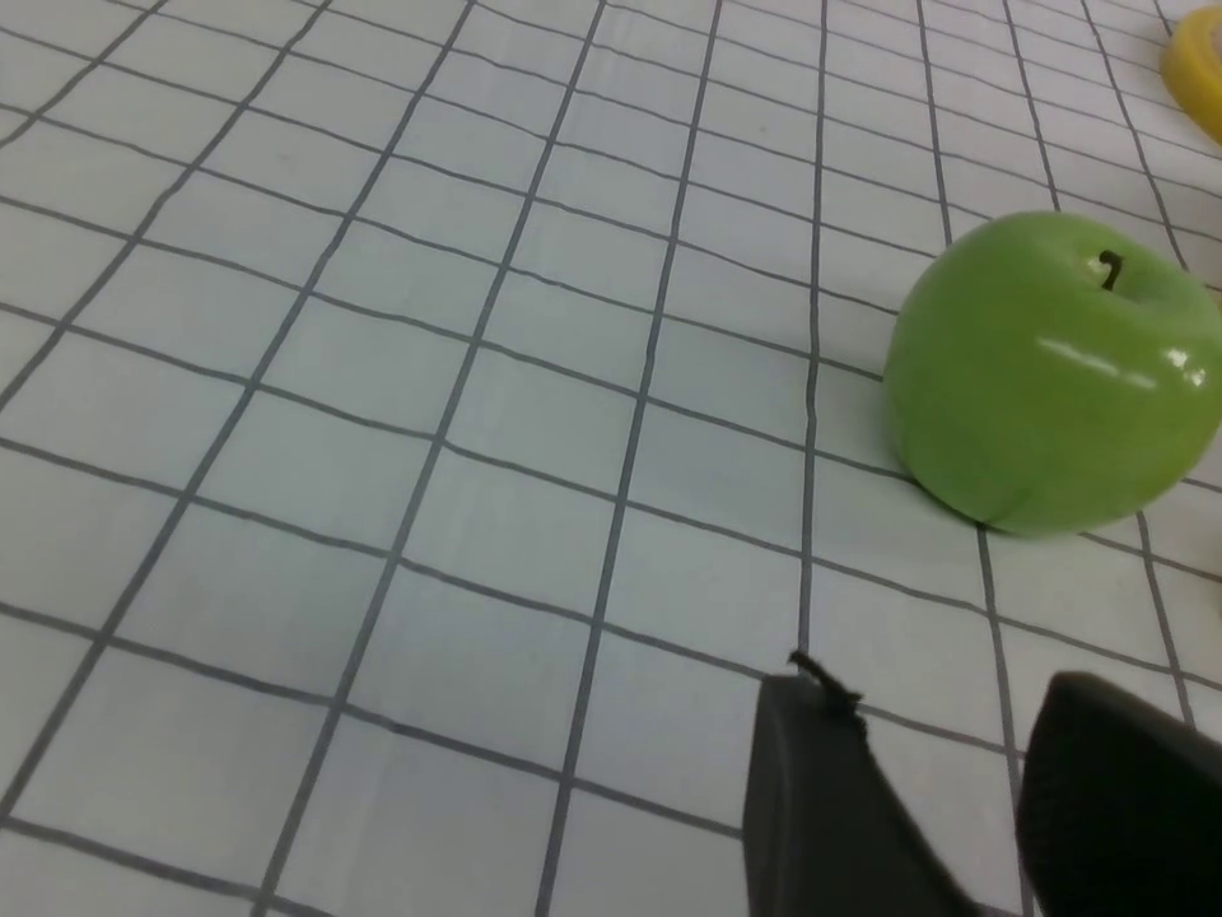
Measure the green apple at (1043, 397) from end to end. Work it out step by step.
Actual size: about 7.8 cm
Edge pixels: (974, 520), (1132, 241)
Apparent size = sqrt((1132 - 974)^2 + (520 - 241)^2) = 321 px
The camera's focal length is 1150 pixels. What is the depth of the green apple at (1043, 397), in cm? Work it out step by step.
Depth = focal length * actual size / apparent size = 1150 * 7.8 / 321 = 27.9 cm
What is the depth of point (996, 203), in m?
0.43
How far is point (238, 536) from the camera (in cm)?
25.4
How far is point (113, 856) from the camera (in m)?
0.20
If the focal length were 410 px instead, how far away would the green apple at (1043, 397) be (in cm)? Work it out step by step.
Depth = focal length * actual size / apparent size = 410 * 7.8 / 321 = 10.0 cm
